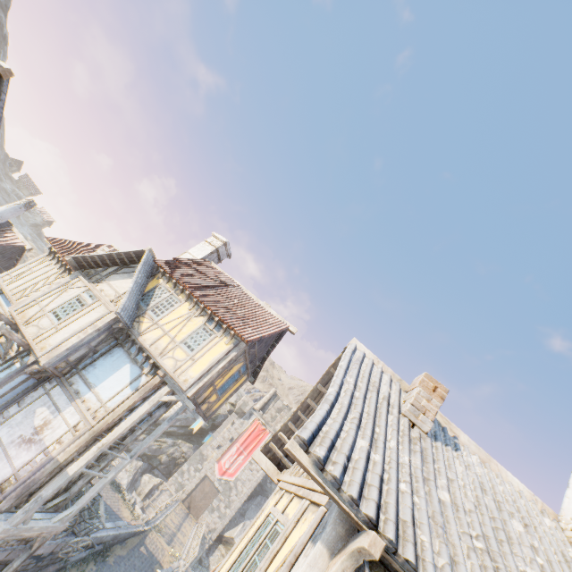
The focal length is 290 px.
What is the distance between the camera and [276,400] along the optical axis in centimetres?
5006

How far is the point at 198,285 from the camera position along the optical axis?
555 inches

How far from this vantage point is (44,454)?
9977 millimetres

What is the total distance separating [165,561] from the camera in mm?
19984

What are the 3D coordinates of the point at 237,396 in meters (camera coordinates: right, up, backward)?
(-8.27, -18.74, -48.56)

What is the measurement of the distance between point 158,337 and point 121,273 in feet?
14.2

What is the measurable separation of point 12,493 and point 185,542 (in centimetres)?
2340

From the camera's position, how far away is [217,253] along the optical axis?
60.8ft

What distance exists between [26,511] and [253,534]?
8.60 meters

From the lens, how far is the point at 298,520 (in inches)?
157

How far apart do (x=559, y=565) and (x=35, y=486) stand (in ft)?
44.6

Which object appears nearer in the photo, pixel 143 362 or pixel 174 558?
pixel 143 362

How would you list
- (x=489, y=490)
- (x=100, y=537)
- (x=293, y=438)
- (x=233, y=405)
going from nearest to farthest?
(x=293, y=438) → (x=489, y=490) → (x=100, y=537) → (x=233, y=405)

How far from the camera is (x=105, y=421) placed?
416 inches

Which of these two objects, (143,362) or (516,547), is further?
(143,362)

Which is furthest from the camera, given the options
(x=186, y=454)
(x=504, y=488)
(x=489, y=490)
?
(x=186, y=454)

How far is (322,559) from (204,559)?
4436 cm

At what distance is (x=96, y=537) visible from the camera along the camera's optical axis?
1458 cm

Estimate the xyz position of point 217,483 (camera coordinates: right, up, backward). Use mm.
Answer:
(-9122, -26411, -38156)

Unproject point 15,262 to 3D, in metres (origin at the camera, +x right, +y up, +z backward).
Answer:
(-20.65, 1.81, -21.84)

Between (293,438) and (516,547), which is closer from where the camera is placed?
(293,438)

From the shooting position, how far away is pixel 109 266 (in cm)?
1447

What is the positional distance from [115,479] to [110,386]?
15.5 meters
